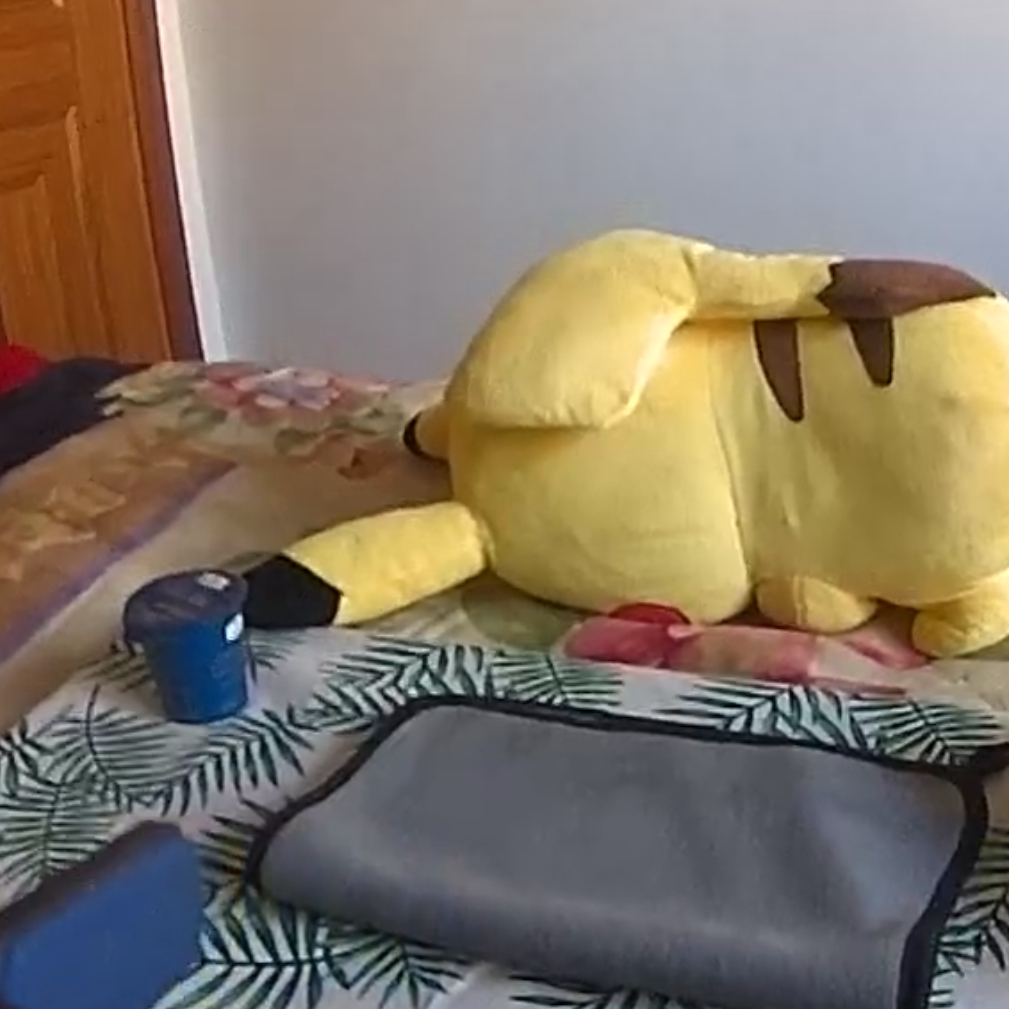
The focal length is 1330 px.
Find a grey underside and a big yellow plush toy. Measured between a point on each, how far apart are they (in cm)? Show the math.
Grey underside: pixel (701, 867), depth ≈ 54.1 cm
Big yellow plush toy: pixel (681, 425), depth ≈ 76.8 cm
Difference in the image plane ≈ 20.1 cm
Depth difference = 76.8 − 54.1 = 22.7 cm
Straight-line distance = √(difference in the image plane² + depth difference²) = √(20.1² + 22.7²) = 30.3 cm
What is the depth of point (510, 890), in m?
0.522
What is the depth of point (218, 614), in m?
0.665
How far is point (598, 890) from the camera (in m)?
0.523
